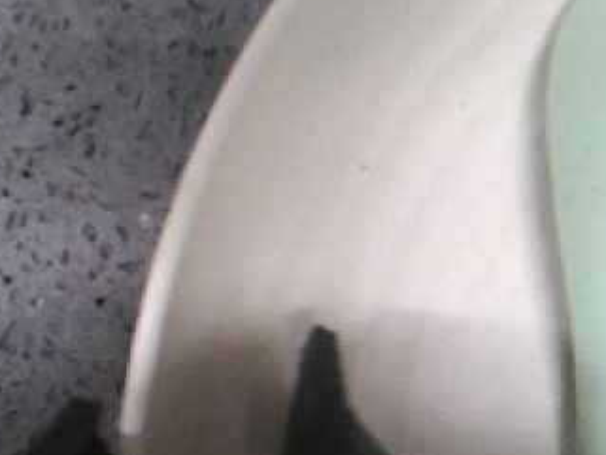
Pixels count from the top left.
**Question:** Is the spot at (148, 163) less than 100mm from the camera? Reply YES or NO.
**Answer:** NO

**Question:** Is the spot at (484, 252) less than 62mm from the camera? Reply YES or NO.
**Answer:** NO

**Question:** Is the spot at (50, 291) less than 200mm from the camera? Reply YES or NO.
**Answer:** YES

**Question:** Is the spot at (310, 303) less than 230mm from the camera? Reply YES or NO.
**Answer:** YES

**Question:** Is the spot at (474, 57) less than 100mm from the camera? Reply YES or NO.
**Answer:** NO

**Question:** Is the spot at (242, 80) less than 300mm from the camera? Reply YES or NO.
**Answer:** YES

